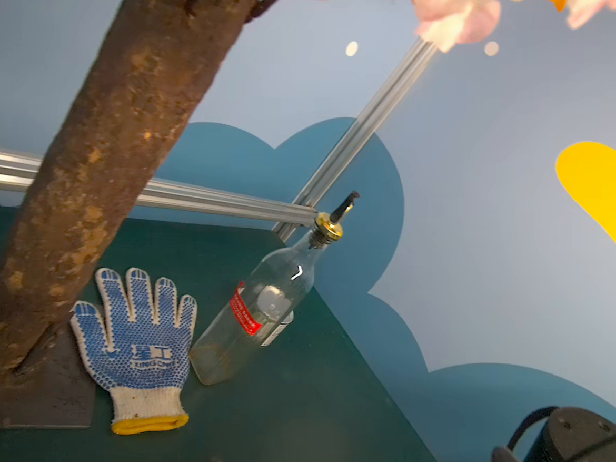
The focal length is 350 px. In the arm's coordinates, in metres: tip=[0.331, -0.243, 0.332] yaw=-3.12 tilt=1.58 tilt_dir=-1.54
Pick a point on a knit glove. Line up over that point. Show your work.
Knit glove: pixel (135, 343)
Where the gripper would land: below the picture
Gap right in the picture ≈ -0.079 m
Gap up in the picture ≈ 0.264 m
Picture right, in the arm's axes = (cos(yaw), sin(yaw)) = (cos(-3.12), sin(-3.12)) = (-1.000, -0.022)
Picture up, in the arm's axes = (-sin(yaw), cos(yaw)) = (0.022, -1.000)
Move = gap right × picture right + gap up × picture up = -0.079 × (-1.000, -0.022) + 0.264 × (0.022, -1.000) = (0.085, -0.262) m
Goal = tip + move = (0.331, -0.243) + (0.085, -0.262) = (0.416, -0.505) m
Distance to move = √(0.085² + (-0.262)²) = 0.275 m
Lined up already (within 0.02 m)? 0.275 ≥ 0.02, so no
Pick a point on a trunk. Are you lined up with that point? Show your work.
Trunk: pixel (162, 51)
Where the gripper would land: below the picture
Gap right in the picture ≈ -0.141 m
Gap up in the picture ≈ 0.149 m
Picture right, in the arm's axes = (cos(yaw), sin(yaw)) = (cos(-3.12), sin(-3.12)) = (-1.000, -0.022)
Picture up, in the arm's axes = (-sin(yaw), cos(yaw)) = (0.022, -1.000)
Move = gap right × picture right + gap up × picture up = -0.141 × (-1.000, -0.022) + 0.149 × (0.022, -1.000) = (0.144, -0.146) m
Goal = tip + move = (0.331, -0.243) + (0.144, -0.146) = (0.475, -0.389) m
Distance to move = √(0.144² + (-0.146)²) = 0.205 m
Lined up (within 0.02 m)? 0.205 ≥ 0.02, so no
